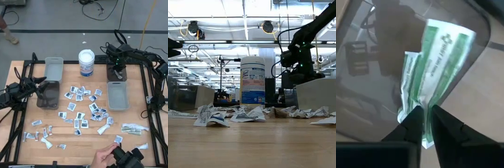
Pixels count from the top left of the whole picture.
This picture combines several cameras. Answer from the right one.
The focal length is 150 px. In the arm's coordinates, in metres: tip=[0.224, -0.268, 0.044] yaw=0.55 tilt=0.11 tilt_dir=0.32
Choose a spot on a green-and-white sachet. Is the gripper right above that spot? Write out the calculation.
Green-and-white sachet: at (436, 67)
Where the gripper would land: (416, 87)
Error right in the picture: about 0.006 m
Error up in the picture: about 0.033 m
Picture right, in the arm's axes = (cos(yaw), sin(yaw)) = (cos(0.55), sin(0.55)) = (0.853, 0.523)
Picture up, in the arm's axes = (-sin(yaw), cos(yaw)) = (-0.523, 0.853)
Move = error right * picture right + error up * picture up = 0.006 * (0.853, 0.523) + 0.033 * (-0.523, 0.853) = (-0.012, 0.031) m
Goal = tip + move = (0.224, -0.268) + (-0.012, 0.031) = (0.212, -0.237) m
Length of the move = sqrt((-0.012)^2 + 0.031^2) = 0.033 m
Lined up (within 0.02 m)? 0.033 >= 0.02, so no
